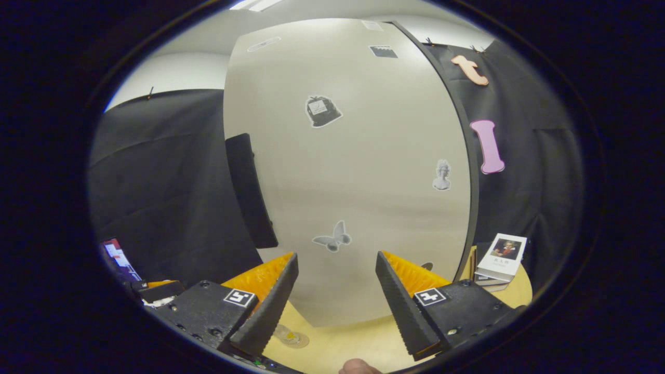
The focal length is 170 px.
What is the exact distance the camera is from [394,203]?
220mm

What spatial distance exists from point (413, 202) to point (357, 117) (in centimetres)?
15.4

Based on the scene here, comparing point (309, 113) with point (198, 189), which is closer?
point (309, 113)

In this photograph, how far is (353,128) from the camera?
0.642ft

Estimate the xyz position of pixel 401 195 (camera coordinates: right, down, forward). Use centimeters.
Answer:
(9.4, 0.7, 21.8)

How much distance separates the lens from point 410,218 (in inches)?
8.90

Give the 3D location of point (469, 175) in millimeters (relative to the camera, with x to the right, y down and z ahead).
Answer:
(242, -32, 222)

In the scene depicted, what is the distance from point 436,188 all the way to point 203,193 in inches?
34.09

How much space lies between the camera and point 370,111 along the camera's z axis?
7.59 inches

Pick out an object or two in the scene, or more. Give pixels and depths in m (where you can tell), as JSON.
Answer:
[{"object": "handle", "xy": [249, 192]}, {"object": "door", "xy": [358, 171], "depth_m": 0.207}]

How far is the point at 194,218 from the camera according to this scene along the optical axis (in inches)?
22.83

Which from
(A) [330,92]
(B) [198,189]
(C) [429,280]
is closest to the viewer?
(C) [429,280]

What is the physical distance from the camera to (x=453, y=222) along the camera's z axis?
237 millimetres

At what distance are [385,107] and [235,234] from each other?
0.756 m

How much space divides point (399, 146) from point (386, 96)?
8.5 cm

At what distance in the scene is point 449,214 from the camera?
232mm

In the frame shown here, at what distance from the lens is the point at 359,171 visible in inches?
8.16

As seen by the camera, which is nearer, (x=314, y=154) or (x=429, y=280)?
(x=429, y=280)
